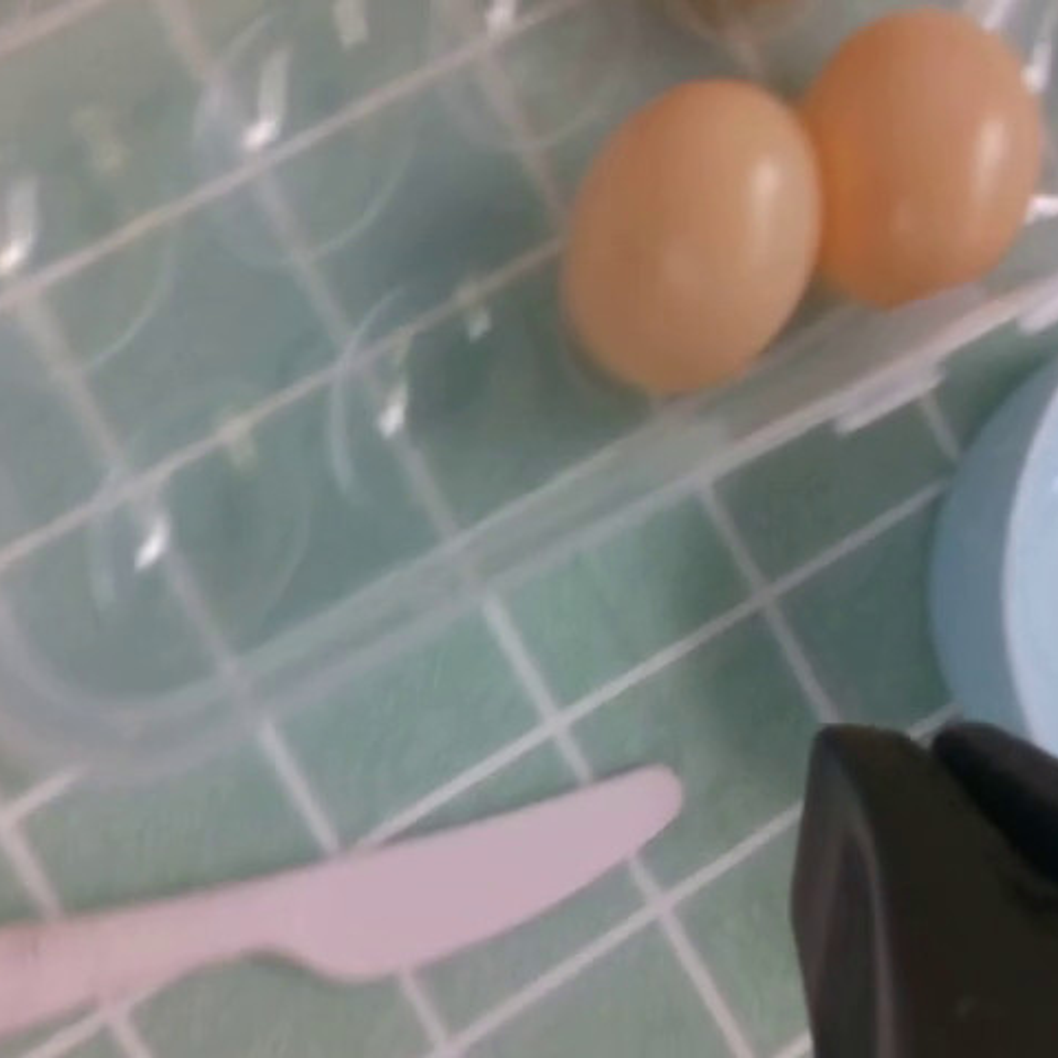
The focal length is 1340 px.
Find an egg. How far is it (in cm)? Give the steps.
Pixel: (693, 232)
Edge pixels: (667, 392), (719, 81)
Apparent size = √((719 − 667)² + (392 − 81)²) = 315 px
Real size ≈ 5.5 cm
Distance from the camera = focal length × real size / apparent size = 1340 × 5.5 / 315 = 23.4 cm
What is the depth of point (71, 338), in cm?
26.7
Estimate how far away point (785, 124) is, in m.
0.233
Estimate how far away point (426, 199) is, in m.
0.275
